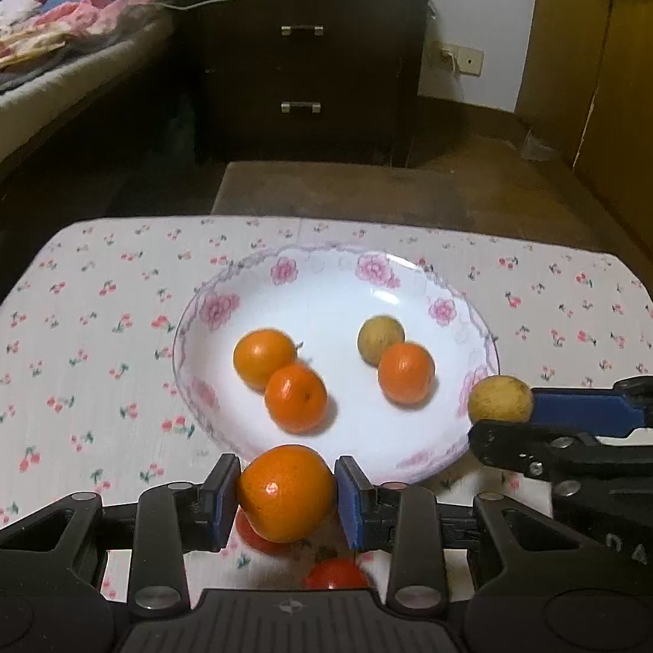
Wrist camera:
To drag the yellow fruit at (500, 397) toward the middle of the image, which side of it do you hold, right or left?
left
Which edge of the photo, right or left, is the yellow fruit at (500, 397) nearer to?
right
